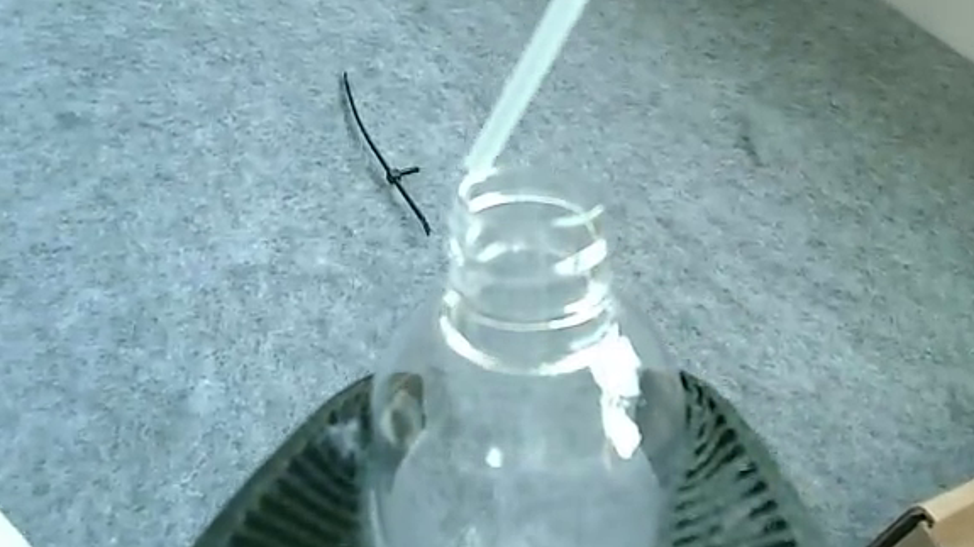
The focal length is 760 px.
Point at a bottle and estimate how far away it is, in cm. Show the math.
Pixel: (534, 473)
Opposite edges: (373, 406), (683, 406)
Apparent span = 683 - 373 = 310 px
True span ≈ 4.5 cm
Depth = focal length × true span / apparent span = 760 × 4.5 / 310 = 11.0 cm
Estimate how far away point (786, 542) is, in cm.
8.4
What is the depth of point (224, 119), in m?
0.319
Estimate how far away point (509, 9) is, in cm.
41.2
